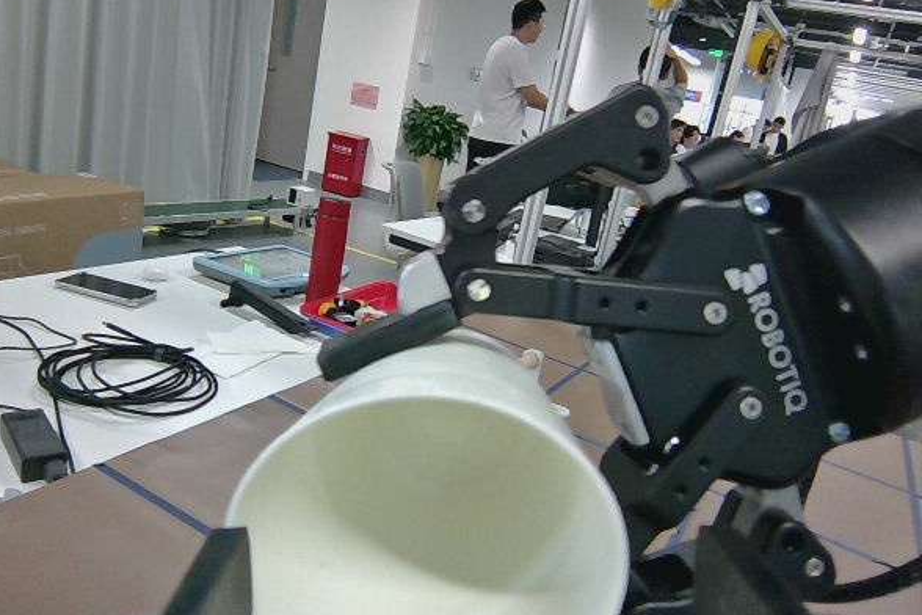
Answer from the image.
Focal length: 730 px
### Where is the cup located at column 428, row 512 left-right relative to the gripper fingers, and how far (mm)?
left 11 millimetres

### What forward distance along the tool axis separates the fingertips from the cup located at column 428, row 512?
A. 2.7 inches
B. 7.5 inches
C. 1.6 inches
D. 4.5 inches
C

